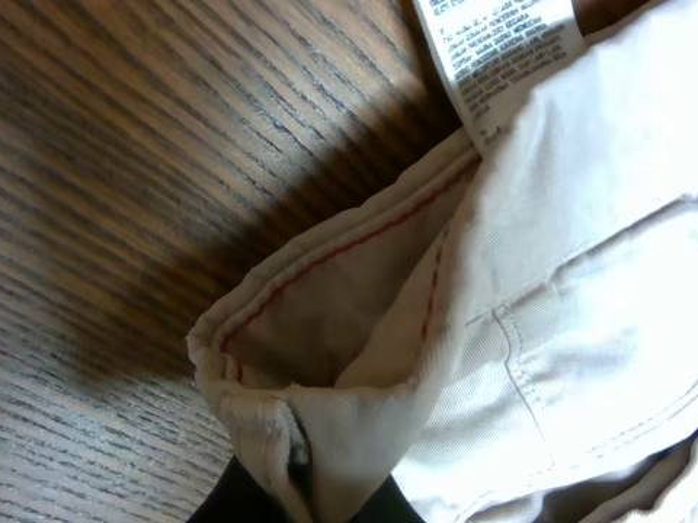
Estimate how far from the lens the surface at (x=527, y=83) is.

approx. 10.9 cm

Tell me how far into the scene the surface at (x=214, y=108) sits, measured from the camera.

approx. 8.9 cm

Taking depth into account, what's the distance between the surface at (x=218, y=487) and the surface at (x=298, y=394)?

approx. 2.2 cm

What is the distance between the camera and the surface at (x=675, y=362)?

approx. 15.6 cm

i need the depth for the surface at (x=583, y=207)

approx. 12.5 cm

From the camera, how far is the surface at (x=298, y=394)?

approx. 8.1 cm

